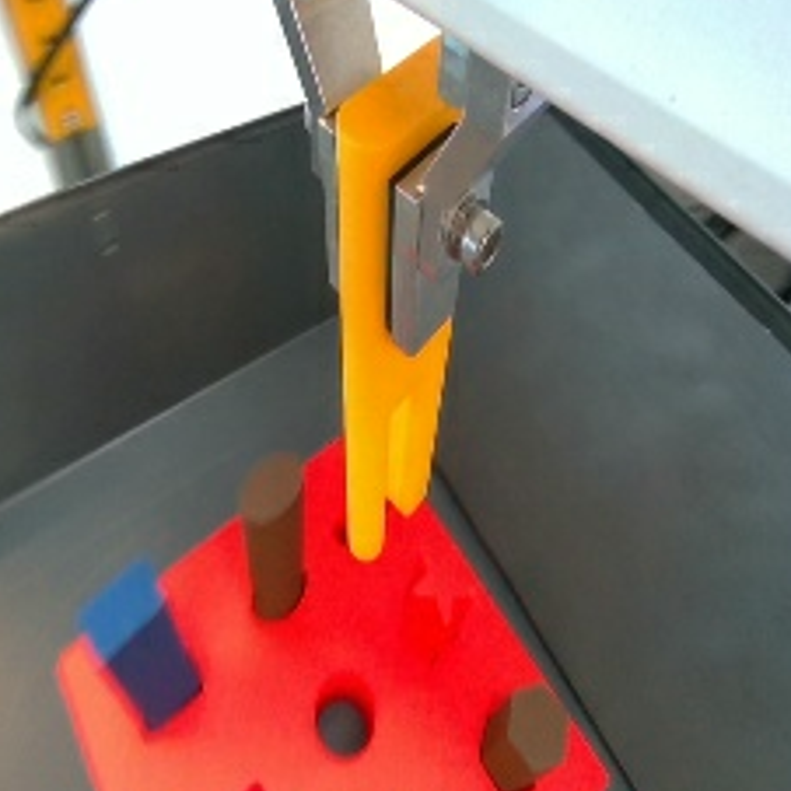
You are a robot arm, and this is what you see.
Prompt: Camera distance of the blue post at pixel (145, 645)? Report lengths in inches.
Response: It's 9 in away.

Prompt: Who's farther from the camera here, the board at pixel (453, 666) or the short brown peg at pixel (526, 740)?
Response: The board is further away.

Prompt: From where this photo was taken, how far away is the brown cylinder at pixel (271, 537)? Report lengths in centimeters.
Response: The depth is 26 cm.

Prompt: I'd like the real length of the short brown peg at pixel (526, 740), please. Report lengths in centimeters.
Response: My estimate is 5 cm.

